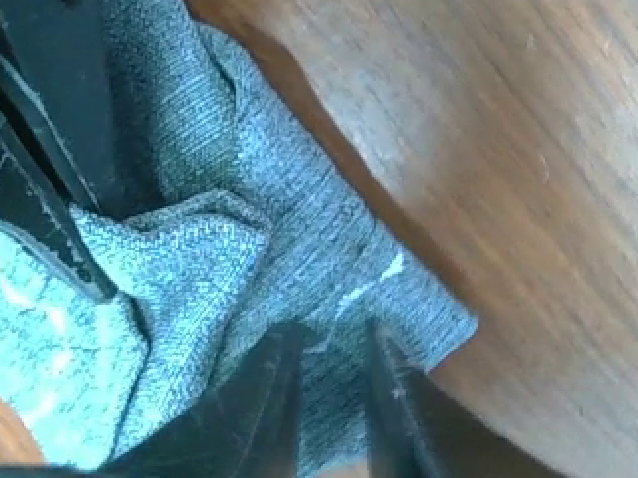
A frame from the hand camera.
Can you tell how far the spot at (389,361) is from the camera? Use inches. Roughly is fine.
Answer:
Approx. 5 inches
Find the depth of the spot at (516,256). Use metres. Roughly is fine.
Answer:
Approx. 0.15 metres
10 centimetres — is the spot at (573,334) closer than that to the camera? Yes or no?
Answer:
No
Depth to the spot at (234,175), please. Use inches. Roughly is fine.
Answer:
Approx. 6 inches
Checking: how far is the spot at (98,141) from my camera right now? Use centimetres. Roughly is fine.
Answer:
Approx. 13 centimetres
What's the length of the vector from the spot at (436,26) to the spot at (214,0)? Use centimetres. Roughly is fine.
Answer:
Approx. 5 centimetres
